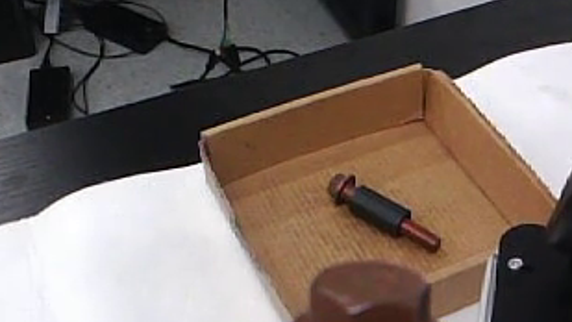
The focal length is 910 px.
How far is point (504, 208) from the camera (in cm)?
53.8
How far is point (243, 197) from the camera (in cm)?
54.8
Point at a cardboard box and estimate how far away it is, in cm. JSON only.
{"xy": [406, 132], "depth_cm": 59.3}
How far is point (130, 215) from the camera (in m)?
0.535
